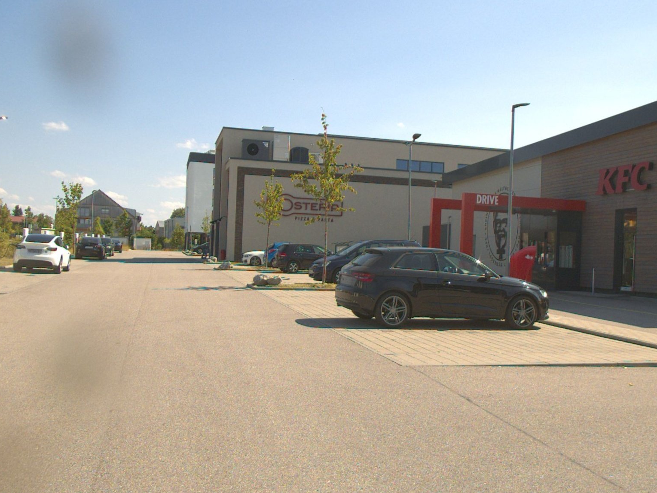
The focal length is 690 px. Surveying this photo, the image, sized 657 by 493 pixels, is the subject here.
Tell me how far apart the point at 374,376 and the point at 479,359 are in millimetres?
1993

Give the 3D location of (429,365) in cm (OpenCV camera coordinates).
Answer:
(124, 138, 849)

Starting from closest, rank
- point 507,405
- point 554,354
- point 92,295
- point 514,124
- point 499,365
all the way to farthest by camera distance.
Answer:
1. point 507,405
2. point 499,365
3. point 554,354
4. point 92,295
5. point 514,124

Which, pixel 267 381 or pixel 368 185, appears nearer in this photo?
pixel 267 381

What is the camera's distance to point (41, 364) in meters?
8.54

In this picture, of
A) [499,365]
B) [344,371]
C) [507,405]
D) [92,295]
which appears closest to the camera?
[507,405]

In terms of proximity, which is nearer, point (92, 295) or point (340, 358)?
point (340, 358)

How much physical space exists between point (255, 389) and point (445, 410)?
6.53ft

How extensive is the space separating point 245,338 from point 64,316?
5.05 metres

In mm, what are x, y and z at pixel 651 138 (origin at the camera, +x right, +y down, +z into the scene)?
(11131, -3542, 23875)

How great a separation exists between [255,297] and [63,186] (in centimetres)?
4199

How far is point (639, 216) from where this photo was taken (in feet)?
79.9

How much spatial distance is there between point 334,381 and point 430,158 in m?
49.5

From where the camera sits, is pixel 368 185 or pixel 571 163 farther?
pixel 368 185

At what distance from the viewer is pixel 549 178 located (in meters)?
30.2

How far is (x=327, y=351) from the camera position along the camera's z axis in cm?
960

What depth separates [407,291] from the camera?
12.5 meters

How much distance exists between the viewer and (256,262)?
4377 cm

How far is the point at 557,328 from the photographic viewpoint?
13.5 meters

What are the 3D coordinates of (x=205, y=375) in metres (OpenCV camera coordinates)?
(-1.39, 1.38, 7.85)

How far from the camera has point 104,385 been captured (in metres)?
7.34

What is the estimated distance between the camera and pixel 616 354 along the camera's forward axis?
9.79 m

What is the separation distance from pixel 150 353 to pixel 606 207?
21386mm
